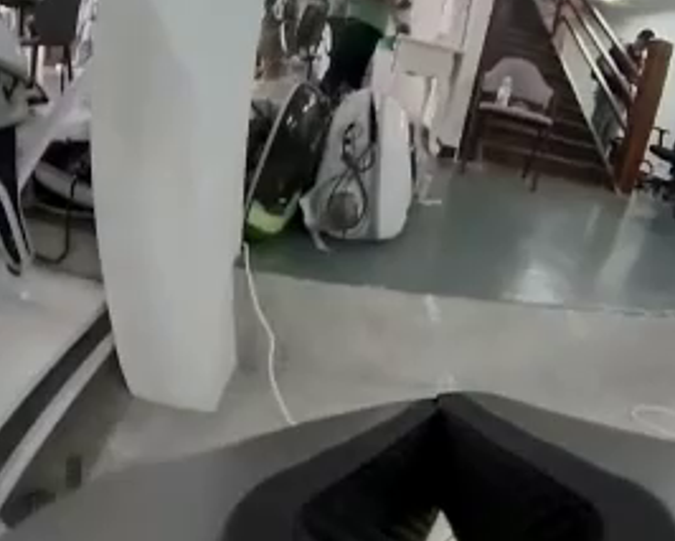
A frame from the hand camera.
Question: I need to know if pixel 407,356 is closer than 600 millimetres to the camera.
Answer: No

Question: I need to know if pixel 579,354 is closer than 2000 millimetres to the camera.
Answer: Yes

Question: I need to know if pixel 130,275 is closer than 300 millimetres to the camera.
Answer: No

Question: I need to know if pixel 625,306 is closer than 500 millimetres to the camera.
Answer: No

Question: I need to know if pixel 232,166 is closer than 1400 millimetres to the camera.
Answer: Yes

